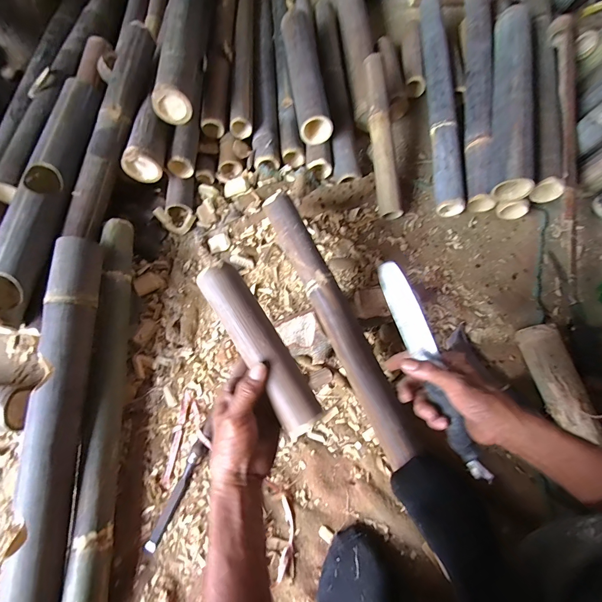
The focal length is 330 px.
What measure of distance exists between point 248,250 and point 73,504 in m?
0.507

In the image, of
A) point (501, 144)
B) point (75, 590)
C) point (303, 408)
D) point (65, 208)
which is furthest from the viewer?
point (501, 144)

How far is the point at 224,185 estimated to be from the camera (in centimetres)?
77.3

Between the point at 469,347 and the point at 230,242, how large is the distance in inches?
20.18

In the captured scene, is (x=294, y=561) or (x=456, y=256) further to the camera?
(x=456, y=256)

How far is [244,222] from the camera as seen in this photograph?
2.320 feet

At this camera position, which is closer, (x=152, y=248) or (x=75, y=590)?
(x=75, y=590)

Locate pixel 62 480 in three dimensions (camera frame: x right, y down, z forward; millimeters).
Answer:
(-352, 265, 491)

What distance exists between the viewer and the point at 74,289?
1.782 feet

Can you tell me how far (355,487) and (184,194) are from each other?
0.657 metres

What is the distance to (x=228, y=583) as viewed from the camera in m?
0.303

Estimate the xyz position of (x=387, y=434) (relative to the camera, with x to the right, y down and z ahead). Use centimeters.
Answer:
(13.4, 20.6, 51.4)

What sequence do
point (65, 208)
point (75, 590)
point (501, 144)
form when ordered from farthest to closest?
point (501, 144), point (65, 208), point (75, 590)

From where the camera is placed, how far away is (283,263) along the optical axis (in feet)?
2.300

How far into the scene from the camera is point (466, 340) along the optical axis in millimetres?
628

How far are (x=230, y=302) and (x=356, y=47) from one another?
829mm

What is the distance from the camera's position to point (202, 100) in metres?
0.764

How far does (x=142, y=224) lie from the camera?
0.714 meters

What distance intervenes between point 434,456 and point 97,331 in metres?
0.581

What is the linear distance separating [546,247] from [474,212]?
166 mm

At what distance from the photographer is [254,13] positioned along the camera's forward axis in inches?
35.60

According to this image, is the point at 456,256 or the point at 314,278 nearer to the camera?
the point at 314,278

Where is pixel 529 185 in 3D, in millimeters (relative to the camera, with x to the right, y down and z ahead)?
(438, -221, 637)
